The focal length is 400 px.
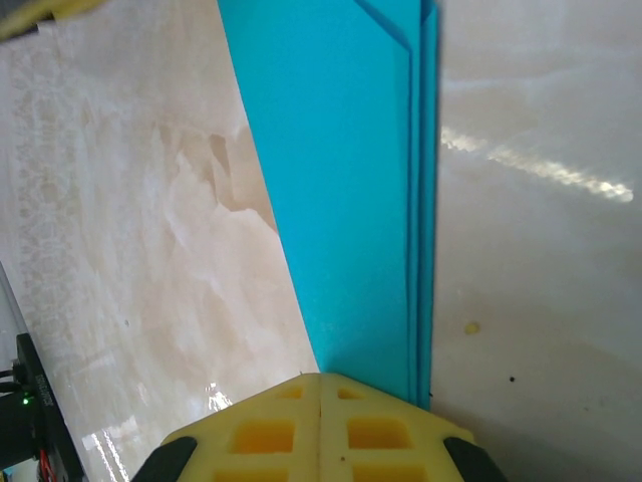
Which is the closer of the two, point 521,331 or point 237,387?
point 521,331

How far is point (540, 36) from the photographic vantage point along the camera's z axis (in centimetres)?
5.7

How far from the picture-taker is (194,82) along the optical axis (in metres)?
0.125

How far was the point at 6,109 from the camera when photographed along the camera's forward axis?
357 millimetres

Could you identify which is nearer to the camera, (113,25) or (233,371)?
(233,371)

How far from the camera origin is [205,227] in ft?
0.425

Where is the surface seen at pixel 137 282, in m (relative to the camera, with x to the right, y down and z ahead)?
(-0.082, 0.017, 0.176)

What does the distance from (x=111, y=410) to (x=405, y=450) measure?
22.2 centimetres

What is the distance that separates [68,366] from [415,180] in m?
0.320

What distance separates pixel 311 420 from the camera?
0.069m

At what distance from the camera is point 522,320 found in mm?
63

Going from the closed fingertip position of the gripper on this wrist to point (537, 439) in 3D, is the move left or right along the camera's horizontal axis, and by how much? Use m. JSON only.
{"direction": "right", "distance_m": 0.034}

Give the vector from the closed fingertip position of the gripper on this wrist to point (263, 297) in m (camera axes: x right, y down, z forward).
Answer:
(-0.017, -0.021, 0.018)

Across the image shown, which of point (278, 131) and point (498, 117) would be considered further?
point (278, 131)

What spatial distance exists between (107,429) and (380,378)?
22.6 cm

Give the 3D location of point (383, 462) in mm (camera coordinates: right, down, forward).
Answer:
(9, 32, 57)

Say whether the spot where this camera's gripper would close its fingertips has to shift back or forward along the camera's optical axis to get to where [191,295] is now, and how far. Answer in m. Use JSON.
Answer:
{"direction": "forward", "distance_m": 0.048}

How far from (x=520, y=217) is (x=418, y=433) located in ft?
0.127

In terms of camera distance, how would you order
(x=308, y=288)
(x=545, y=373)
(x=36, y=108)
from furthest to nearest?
1. (x=36, y=108)
2. (x=308, y=288)
3. (x=545, y=373)

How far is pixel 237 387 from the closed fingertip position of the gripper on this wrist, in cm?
4.3

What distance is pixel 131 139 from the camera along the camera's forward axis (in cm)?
16.4

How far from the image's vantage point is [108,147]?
0.185m

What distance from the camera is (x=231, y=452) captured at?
6.2 centimetres

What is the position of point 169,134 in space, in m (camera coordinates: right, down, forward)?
(-0.055, -0.040, 0.141)

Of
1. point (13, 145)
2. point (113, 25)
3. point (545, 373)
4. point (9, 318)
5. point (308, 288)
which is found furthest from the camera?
point (9, 318)

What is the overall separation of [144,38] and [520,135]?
0.468ft
